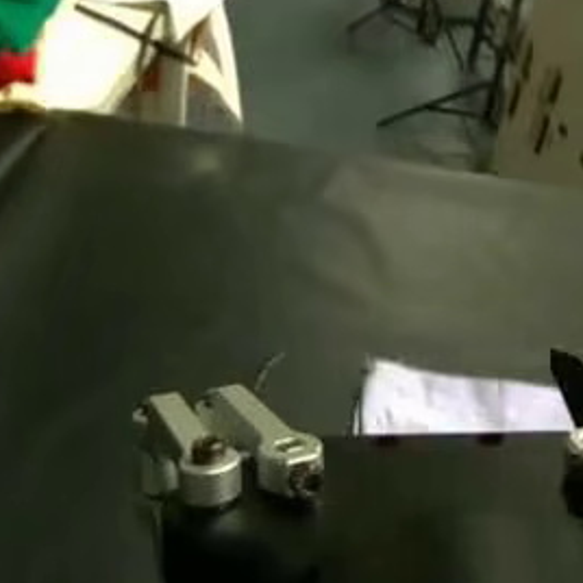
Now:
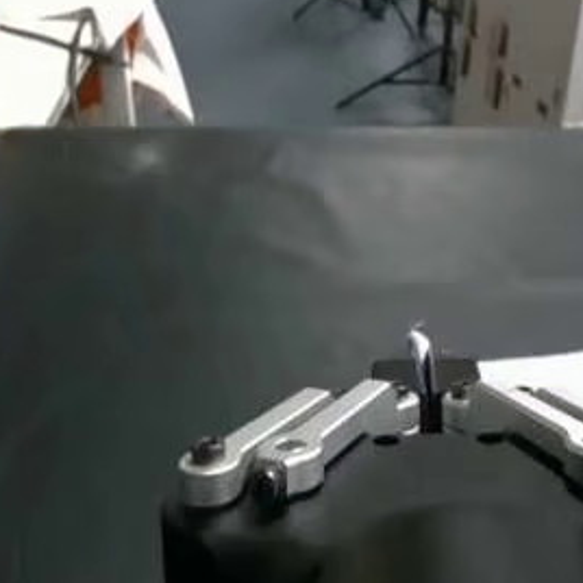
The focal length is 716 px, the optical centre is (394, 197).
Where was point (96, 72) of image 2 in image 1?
[158, 63]
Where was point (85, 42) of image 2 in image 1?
[157, 34]
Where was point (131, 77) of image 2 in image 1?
[189, 71]
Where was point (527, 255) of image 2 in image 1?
[569, 323]
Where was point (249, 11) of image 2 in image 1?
[305, 18]
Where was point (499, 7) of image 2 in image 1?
[555, 54]
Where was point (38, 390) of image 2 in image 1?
[75, 385]
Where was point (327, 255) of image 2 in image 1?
[371, 291]
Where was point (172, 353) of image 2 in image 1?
[210, 368]
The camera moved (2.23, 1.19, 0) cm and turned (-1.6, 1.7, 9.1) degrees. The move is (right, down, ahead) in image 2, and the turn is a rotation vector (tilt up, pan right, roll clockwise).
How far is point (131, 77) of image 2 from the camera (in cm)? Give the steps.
Same point in image 1: (189, 71)
Lens distortion: small
With the camera's turn undone = (189, 71) rotated by (1.6, -1.7, -9.1) degrees = (146, 85)
Parallax in x = 146 - 131 = 15 px
Pixels from centre = 146 - 394 = -248 px
Depth = (focal length · move right - pixels from centre · move ahead) / parallax = (716 · 2.23 - (-248) · 0) / 15 = (1596.68 - 0) / 15 = 1596.68 / 15 = 106.4 cm
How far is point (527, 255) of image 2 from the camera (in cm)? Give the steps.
Same point in image 1: (569, 323)
Lens distortion: small
With the camera's turn undone = (569, 323) rotated by (1.6, -1.7, -9.1) degrees = (562, 275)
Parallax in x = 562 - 527 = 35 px
Pixels from centre = 562 - 394 = 168 px
Depth = (focal length · move right - pixels from centre · move ahead) / parallax = (716 · 2.23 - 168 · 0) / 35 = (1596.68 - 0) / 35 = 1596.68 / 35 = 45.6 cm
